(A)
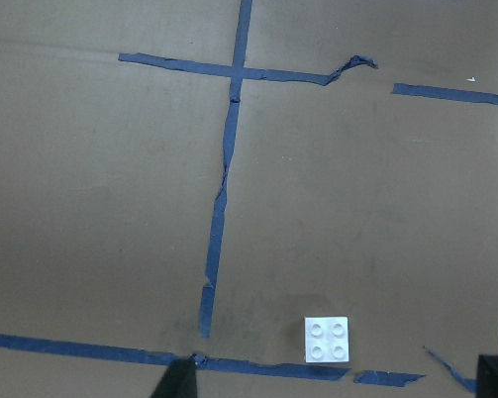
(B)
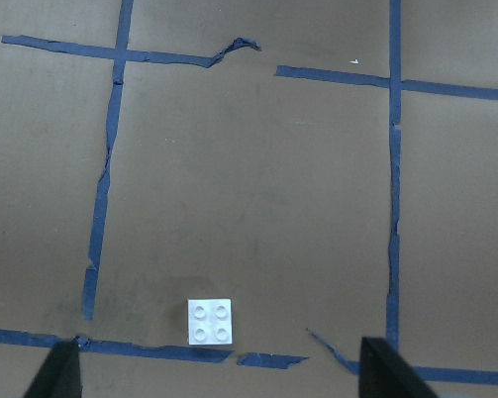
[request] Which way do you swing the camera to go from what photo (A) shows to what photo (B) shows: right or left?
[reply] right
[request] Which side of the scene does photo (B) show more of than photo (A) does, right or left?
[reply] right
